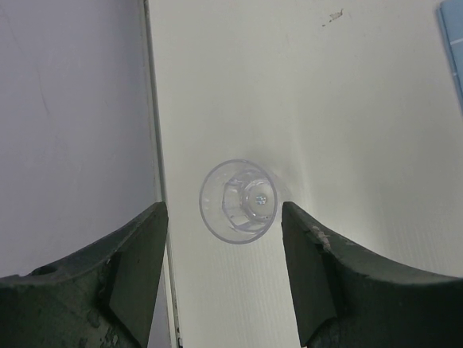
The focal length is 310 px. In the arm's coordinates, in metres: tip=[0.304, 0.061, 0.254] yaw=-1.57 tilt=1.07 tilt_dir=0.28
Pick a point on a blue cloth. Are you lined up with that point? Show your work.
Blue cloth: at (458, 11)
Spot straight below the gripper: (316, 206)
Offset right in the picture ≈ 0.153 m
Offset up in the picture ≈ 0.197 m
Picture right, in the arm's axes = (cos(yaw), sin(yaw)) = (cos(-1.57), sin(-1.57)) = (0.001, -1.000)
Picture up, in the arm's axes = (-sin(yaw), cos(yaw)) = (1.000, 0.001)
Move = offset right * picture right + offset up * picture up = 0.153 * (0.001, -1.000) + 0.197 * (1.000, 0.001) = (0.197, -0.153) m
Goal = tip + move = (0.304, 0.061) + (0.197, -0.153) = (0.501, -0.092) m
Distance to move = sqrt(0.197^2 + (-0.153)^2) = 0.249 m
Lined up (within 0.02 m)? 0.249 >= 0.02, so no
